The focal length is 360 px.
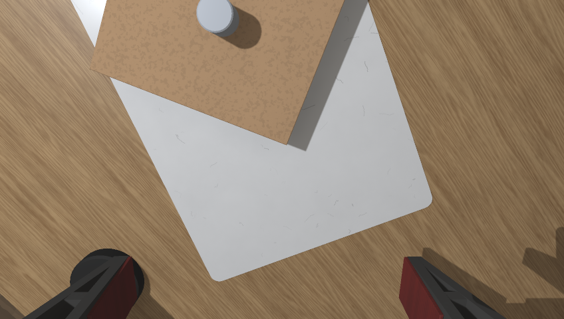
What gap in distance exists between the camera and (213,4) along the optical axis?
1.061ft

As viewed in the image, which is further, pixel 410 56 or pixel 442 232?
pixel 442 232

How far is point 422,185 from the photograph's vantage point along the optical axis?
1.458 feet

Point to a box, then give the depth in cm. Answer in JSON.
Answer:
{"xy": [217, 68], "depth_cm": 37.7}

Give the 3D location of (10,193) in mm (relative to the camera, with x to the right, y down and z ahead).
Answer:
(-347, 44, 459)

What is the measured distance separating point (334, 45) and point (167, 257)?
1.122 ft

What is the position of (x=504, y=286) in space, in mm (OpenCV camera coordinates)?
(296, 169, 477)

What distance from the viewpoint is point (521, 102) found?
16.54 inches

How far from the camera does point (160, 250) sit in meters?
0.474

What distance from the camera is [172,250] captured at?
0.474 metres

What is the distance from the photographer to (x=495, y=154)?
1.428ft

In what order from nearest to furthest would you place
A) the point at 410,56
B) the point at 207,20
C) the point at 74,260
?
the point at 207,20, the point at 410,56, the point at 74,260

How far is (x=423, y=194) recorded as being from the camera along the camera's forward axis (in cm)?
44.7

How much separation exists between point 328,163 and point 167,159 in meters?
0.197

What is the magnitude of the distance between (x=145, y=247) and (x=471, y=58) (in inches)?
18.20

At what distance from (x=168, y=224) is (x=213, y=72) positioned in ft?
0.690

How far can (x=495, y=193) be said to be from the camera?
447 millimetres

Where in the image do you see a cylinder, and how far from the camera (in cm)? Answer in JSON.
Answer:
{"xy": [217, 16], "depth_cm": 32.6}

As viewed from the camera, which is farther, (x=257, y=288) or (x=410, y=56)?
(x=257, y=288)
